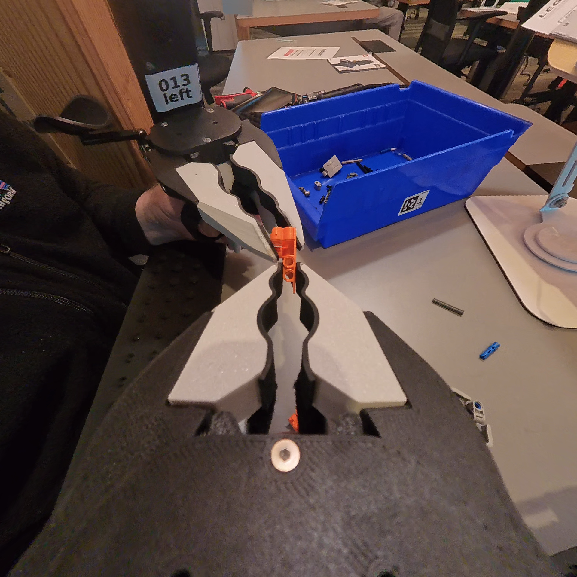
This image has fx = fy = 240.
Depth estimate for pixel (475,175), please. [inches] 13.3 inches
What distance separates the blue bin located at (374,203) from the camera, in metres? 0.292 metres
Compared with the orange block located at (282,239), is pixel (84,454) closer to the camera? No
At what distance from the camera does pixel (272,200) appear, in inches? 6.4 inches
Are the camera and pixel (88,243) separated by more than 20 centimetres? Yes
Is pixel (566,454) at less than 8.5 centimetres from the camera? No
